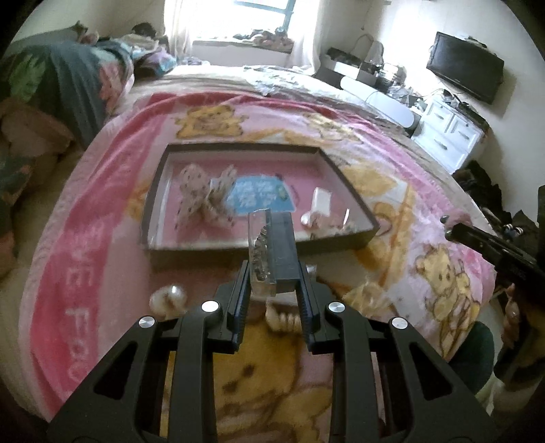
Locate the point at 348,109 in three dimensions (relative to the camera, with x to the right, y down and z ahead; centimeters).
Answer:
(36.4, -51.3, 86.0)

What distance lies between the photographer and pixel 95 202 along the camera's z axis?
9.83 inches

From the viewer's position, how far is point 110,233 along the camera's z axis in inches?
8.75

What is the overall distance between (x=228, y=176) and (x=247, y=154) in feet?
0.393

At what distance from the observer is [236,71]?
1184 mm

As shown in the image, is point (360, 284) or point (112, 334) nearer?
point (112, 334)

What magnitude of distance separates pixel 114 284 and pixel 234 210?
6.98 inches

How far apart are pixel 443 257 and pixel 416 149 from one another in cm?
71.3

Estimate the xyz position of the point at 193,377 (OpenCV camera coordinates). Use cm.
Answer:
(-2.2, 4.5, 4.3)

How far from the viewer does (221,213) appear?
0.836 ft

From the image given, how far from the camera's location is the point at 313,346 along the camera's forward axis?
0.064 metres

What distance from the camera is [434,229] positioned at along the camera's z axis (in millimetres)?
370

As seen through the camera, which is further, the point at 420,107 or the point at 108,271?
the point at 420,107

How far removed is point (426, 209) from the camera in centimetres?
42.4

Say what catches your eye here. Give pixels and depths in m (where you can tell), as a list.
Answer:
- cream spiral clip (282, 320): 0.180 m
- white round clip (169, 296): 0.159 m
- packaged dark hair clip (272, 250): 0.104 m
- dotted fabric bow (204, 196): 0.261 m
- TV (465, 66)

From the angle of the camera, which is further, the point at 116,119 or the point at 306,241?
the point at 116,119

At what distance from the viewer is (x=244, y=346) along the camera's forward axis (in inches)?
6.64

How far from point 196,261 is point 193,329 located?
15.4cm
